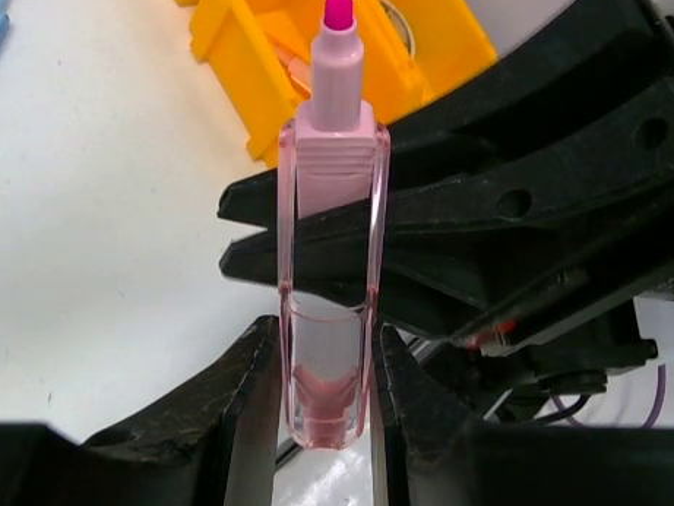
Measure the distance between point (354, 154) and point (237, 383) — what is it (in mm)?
61

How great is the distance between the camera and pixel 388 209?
0.151 metres

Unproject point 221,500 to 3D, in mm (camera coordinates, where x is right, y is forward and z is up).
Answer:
(-16, 77, -33)

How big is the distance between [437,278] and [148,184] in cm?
29.1

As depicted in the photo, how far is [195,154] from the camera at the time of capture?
1.408ft

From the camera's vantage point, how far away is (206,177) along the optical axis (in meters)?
0.428

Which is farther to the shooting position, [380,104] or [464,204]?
[380,104]

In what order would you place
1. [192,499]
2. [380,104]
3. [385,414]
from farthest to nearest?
[380,104]
[385,414]
[192,499]

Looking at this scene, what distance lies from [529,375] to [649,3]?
1.134ft

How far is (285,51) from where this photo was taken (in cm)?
49.1

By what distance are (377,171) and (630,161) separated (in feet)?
0.184

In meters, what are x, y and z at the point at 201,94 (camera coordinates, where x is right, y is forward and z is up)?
(-0.104, 0.447, 0.122)

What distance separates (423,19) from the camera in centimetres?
55.7

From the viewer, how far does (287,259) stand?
14.2 cm

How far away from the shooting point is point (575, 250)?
5.72 inches

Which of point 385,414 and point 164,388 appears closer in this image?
point 385,414

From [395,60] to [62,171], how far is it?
0.842 ft

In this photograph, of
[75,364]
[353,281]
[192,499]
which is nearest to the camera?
[192,499]

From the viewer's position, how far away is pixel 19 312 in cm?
33.9

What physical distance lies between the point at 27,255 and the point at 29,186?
45 millimetres

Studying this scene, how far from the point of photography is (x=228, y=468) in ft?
0.267

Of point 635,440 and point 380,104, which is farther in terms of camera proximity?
point 380,104

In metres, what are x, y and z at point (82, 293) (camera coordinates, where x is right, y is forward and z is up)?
(-0.159, 0.360, -0.025)
